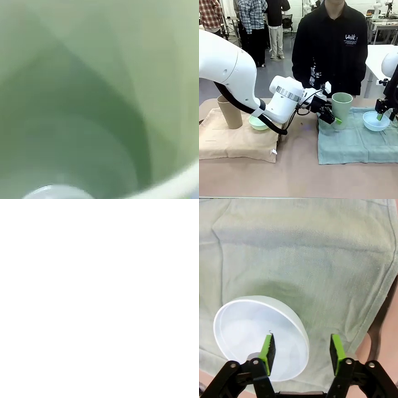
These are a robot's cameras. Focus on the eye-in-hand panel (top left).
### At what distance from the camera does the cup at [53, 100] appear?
5.9 in

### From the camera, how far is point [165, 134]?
5.0 in

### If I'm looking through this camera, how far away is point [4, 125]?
5.8 in

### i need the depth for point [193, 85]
4.2 in

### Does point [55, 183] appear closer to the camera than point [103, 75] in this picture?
no

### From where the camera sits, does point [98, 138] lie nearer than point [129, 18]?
no

